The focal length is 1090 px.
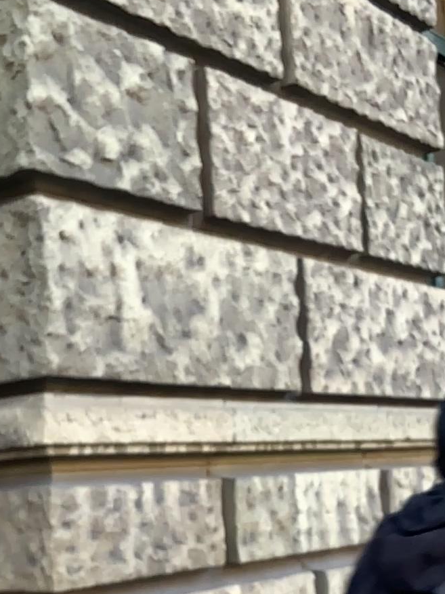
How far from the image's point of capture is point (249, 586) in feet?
10.2

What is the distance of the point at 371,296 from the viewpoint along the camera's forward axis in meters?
3.88

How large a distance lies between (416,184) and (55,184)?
1.96m

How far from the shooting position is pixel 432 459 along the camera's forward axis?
6.46 ft

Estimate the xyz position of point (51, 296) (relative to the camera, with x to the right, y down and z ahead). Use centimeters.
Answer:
(-41, 0, 267)

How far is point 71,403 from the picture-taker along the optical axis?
2737 millimetres

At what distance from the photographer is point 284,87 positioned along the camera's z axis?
366 cm

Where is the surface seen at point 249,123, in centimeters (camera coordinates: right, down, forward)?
(8, -54, 347)

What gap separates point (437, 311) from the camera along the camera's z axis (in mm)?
4279

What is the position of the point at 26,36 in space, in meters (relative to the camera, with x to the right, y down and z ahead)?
(-0.49, -0.64, 2.81)

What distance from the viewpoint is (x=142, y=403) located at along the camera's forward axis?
2.90 metres

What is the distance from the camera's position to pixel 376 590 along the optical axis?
6.18ft

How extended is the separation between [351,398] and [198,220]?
885mm

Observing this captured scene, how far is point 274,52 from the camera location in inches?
143
